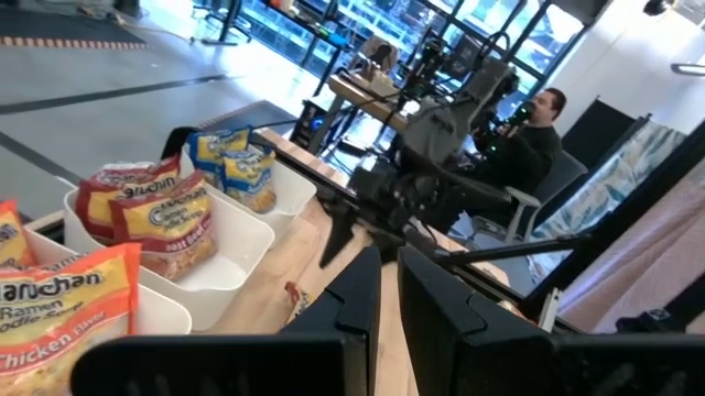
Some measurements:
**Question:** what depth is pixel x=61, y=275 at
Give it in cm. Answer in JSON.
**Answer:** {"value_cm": 27.0}

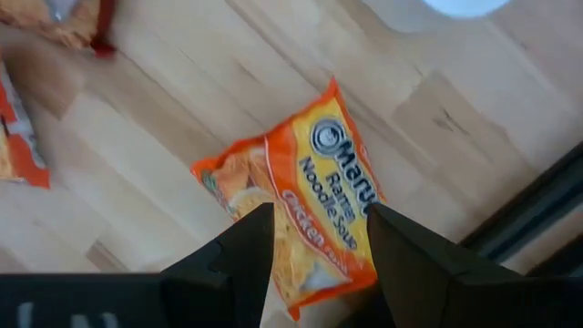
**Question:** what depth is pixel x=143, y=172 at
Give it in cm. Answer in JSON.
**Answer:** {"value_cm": 22.5}

